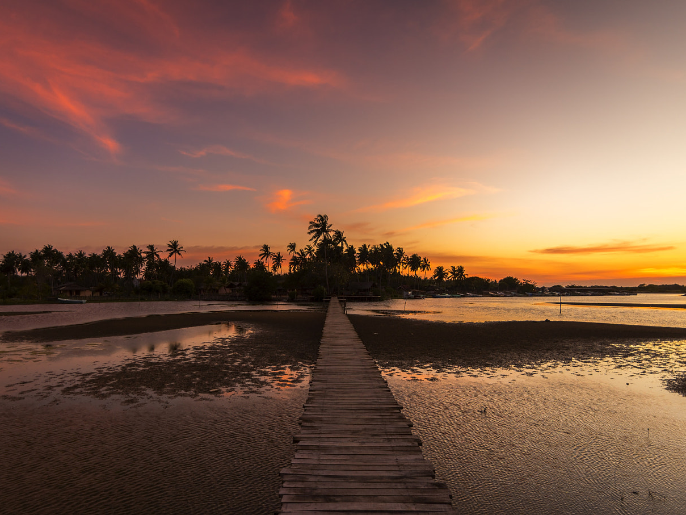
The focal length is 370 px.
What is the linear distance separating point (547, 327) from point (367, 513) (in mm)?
38389

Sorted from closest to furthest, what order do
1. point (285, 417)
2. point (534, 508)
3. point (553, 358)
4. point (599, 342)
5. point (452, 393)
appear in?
1. point (534, 508)
2. point (285, 417)
3. point (452, 393)
4. point (553, 358)
5. point (599, 342)

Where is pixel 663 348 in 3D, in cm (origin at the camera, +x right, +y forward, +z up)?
(2189, 2726, -632)

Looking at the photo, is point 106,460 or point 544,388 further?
point 544,388

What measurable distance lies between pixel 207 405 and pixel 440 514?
955 centimetres

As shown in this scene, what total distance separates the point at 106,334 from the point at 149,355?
1183 centimetres

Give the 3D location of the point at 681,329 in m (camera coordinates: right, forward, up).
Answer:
(32.73, 38.73, -7.12)

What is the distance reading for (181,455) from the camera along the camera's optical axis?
351 inches

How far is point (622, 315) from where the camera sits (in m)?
57.9

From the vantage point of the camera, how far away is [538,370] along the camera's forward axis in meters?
19.5

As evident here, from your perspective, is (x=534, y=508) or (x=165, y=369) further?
(x=165, y=369)

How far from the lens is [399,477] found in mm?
6330

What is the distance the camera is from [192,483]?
767cm

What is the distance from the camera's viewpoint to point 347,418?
8.94m

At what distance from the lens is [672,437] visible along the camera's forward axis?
452 inches

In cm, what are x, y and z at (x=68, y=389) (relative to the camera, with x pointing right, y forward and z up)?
(-1105, 1374, -535)

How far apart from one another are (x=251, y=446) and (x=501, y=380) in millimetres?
12369

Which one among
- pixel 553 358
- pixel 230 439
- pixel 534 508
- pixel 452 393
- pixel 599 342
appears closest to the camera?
pixel 534 508

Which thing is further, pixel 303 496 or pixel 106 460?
pixel 106 460

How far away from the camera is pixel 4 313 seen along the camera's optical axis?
47322 mm

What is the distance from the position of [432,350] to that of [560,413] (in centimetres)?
1163

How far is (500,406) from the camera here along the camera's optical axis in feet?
44.6

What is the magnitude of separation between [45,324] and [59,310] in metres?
27.8
